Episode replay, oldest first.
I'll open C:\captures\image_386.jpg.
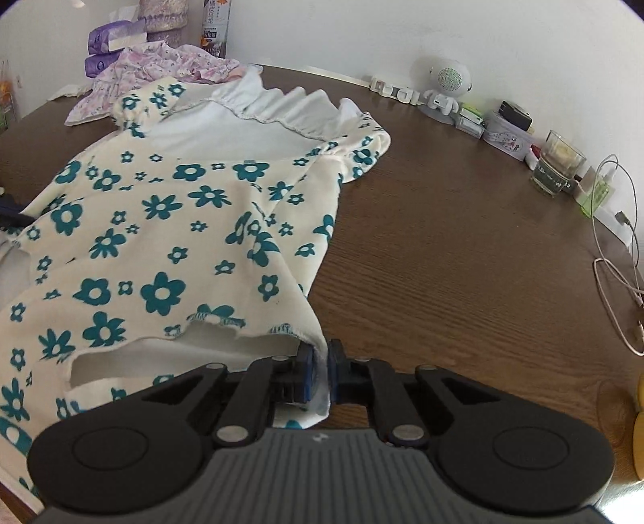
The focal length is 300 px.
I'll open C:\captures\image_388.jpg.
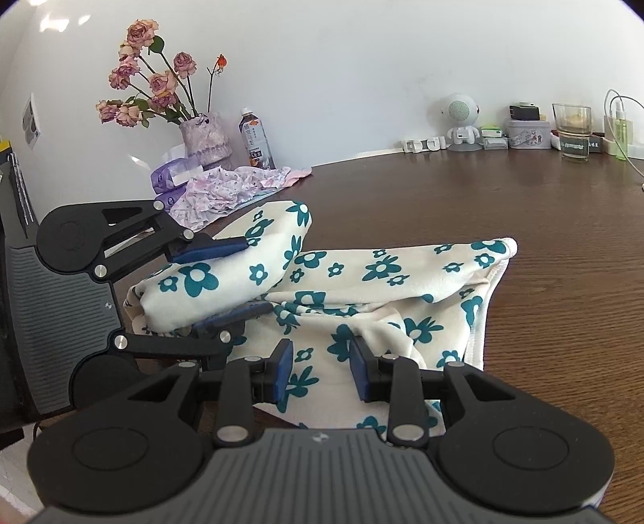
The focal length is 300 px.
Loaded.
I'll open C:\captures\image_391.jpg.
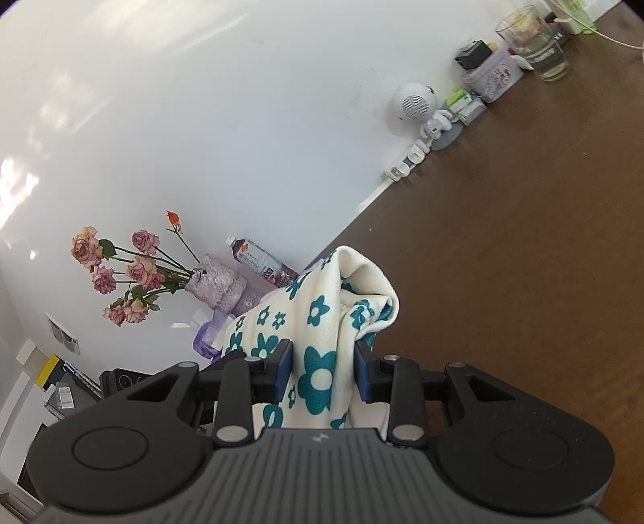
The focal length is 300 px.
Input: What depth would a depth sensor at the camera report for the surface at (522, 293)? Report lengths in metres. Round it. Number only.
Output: 0.21
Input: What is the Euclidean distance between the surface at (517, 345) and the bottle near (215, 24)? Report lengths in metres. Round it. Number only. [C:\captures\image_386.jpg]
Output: 0.78
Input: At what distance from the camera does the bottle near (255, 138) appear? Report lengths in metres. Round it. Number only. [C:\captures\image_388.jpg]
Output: 0.73
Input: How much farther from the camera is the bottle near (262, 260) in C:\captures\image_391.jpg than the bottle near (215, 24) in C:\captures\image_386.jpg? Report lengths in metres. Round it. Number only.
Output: 0.29
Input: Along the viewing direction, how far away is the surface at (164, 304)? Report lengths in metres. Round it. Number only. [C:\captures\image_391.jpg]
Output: 1.07
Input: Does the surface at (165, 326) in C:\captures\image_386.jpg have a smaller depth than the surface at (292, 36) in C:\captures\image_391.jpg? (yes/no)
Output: yes
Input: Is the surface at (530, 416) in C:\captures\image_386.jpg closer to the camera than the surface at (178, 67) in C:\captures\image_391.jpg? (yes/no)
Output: yes
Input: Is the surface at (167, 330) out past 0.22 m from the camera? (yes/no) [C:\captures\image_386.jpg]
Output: no
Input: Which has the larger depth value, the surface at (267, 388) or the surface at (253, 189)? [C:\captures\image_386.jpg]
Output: surface at (253, 189)
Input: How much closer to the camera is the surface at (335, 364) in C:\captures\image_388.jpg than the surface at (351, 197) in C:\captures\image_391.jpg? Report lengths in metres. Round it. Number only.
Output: 0.51
